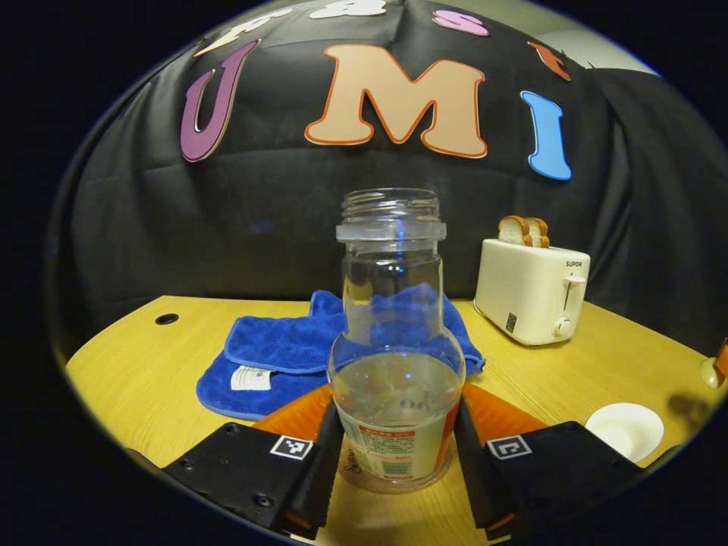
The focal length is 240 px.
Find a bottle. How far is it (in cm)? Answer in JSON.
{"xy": [395, 370], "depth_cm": 8.1}
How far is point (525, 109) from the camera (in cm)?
38.5
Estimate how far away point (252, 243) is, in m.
0.388
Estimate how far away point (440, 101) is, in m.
0.353
